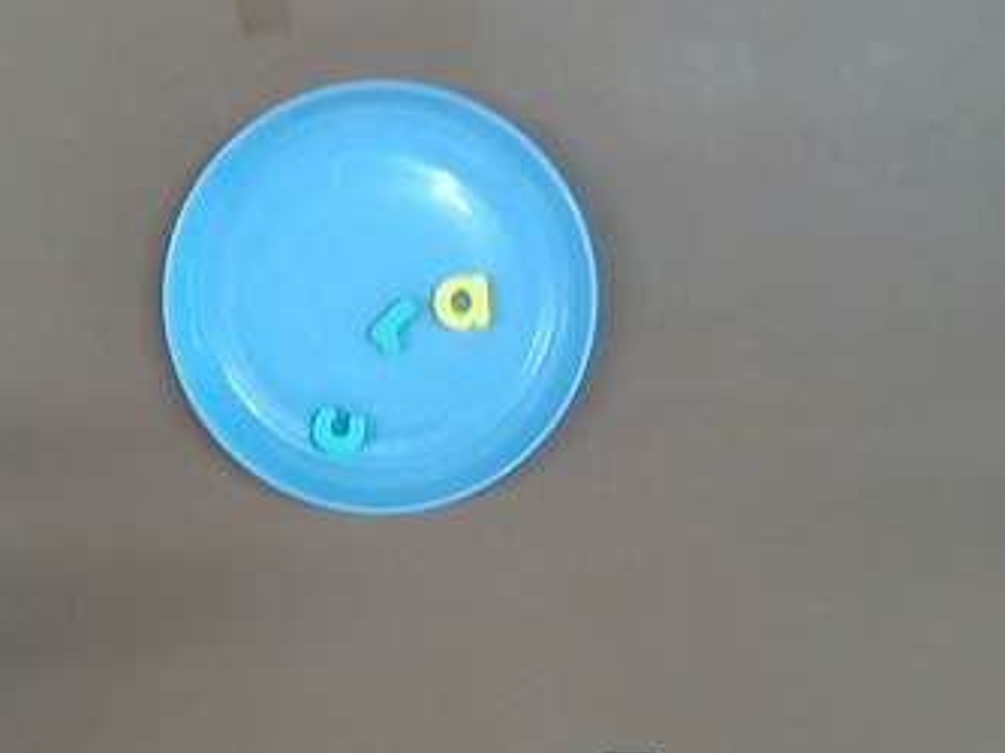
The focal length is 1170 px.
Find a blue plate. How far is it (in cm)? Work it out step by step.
Position in the image: (365, 393)
Edge pixels: (163, 298), (597, 298)
Size in the image = 597 - 163 = 434 px
Actual size ≈ 19.8 cm
Distance = focal length × actual size / size in the image = 1170 × 19.8 / 434 = 53.4 cm
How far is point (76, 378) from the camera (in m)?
0.56
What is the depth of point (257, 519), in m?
0.57
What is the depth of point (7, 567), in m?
0.58
